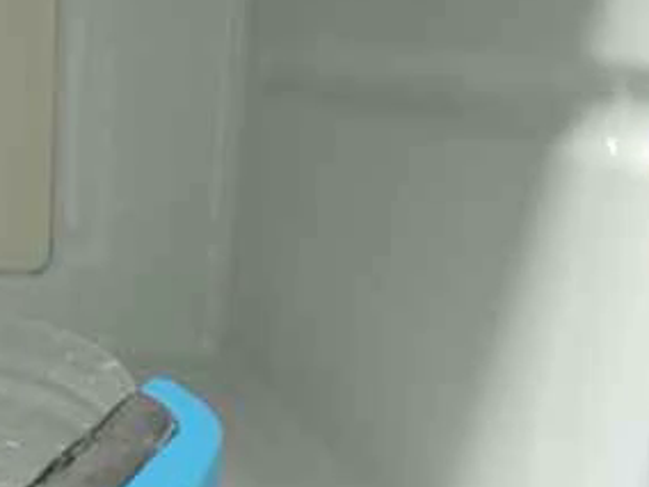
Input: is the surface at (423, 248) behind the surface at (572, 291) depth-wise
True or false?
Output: True
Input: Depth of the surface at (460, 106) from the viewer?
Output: 312 mm, roughly.
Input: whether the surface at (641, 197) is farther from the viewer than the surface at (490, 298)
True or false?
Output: False
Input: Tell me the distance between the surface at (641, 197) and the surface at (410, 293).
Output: It's about 97 mm.
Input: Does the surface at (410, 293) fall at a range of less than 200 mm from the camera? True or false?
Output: False
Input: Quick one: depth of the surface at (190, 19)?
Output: About 428 mm.
